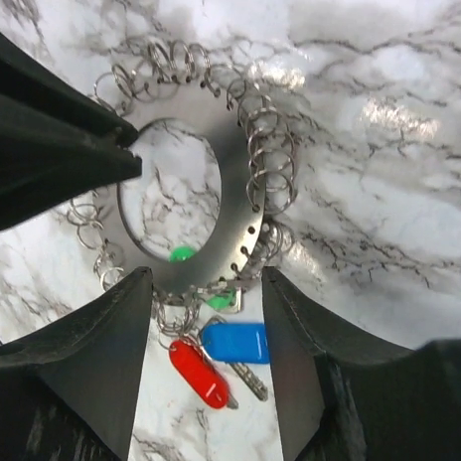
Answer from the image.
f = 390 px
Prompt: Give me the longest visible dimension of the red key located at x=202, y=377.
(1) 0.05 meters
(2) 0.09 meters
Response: 1

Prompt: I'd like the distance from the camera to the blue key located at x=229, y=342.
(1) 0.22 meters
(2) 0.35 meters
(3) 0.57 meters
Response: 1

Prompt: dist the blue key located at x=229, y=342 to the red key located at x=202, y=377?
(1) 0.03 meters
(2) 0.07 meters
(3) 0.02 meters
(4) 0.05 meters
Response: 1

